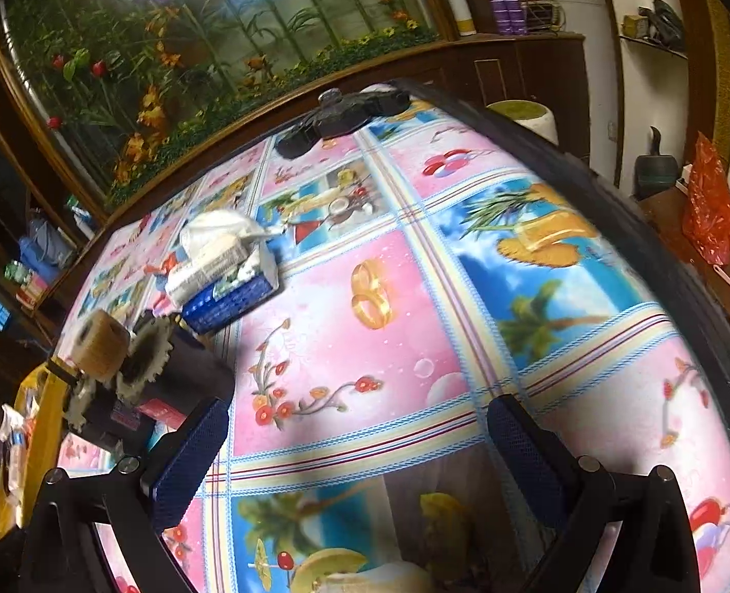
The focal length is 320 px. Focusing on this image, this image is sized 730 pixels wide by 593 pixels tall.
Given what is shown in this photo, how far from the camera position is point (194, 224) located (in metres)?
0.255

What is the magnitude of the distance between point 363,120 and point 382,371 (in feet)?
1.174

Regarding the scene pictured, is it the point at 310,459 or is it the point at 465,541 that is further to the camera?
the point at 310,459

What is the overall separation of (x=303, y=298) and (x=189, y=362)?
84mm

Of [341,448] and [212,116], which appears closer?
[341,448]

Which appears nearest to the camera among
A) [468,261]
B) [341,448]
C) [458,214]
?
[341,448]

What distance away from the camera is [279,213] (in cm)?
29.8

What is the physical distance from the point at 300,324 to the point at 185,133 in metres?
1.343

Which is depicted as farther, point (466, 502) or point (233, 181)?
point (233, 181)

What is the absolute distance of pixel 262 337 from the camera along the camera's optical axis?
0.196 metres

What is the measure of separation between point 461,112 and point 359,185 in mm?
165

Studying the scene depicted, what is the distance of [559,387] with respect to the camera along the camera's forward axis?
10.6 cm

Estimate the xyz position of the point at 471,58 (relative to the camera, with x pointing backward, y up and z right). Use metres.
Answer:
(-0.952, 0.953, 0.427)

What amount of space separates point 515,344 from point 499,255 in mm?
55

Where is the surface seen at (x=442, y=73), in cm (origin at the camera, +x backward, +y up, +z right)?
(-101.9, 89.8, 31.6)

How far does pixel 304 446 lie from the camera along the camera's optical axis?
0.137 metres

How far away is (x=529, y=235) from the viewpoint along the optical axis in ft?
0.523

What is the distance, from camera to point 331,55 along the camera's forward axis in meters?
0.983

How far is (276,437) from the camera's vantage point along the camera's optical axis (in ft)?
0.477

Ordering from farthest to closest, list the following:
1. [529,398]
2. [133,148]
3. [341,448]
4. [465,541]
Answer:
[133,148] → [341,448] → [529,398] → [465,541]

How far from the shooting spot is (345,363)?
6.31 inches

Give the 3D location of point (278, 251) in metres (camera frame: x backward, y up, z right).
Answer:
(-0.254, 0.038, -0.071)

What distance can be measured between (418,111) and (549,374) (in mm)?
361
